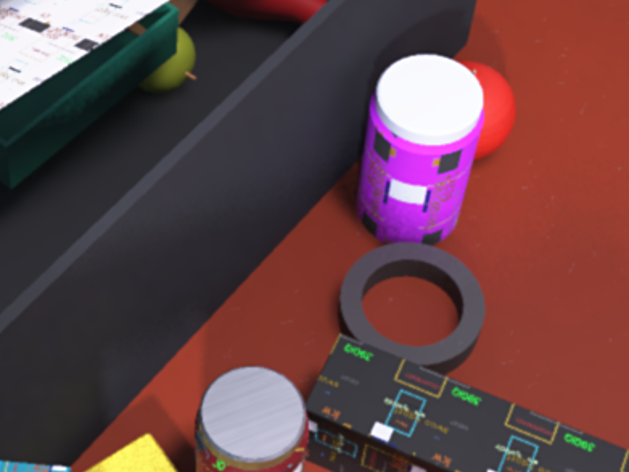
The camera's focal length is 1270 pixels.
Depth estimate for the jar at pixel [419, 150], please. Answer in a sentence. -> The z-distance from the camera to the jar at pixel [419, 150] is 90.8 cm.
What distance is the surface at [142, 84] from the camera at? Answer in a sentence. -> The image puts the surface at [142, 84] at a depth of 105.8 cm.
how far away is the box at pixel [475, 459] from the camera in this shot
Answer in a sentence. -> The distance from the camera to the box at pixel [475, 459] comes out to 83.0 cm.
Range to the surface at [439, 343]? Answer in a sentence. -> The estimated depth of the surface at [439, 343] from the camera is 93.6 cm.
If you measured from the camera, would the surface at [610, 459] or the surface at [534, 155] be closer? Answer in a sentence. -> Measured from the camera, the closer of the surface at [610, 459] and the surface at [534, 155] is the surface at [610, 459].
